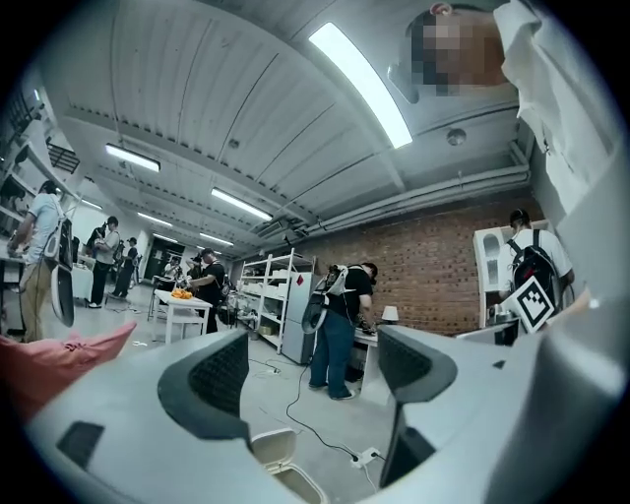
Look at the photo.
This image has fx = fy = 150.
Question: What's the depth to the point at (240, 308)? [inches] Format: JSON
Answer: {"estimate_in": 126.1}

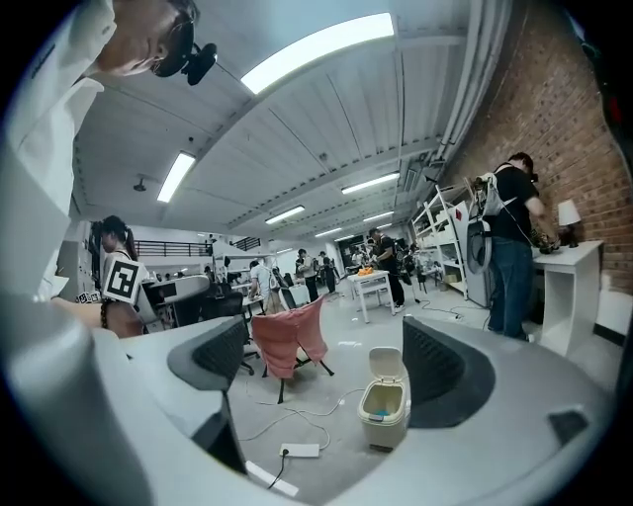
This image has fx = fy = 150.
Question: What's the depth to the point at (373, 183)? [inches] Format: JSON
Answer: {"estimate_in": 111.9}

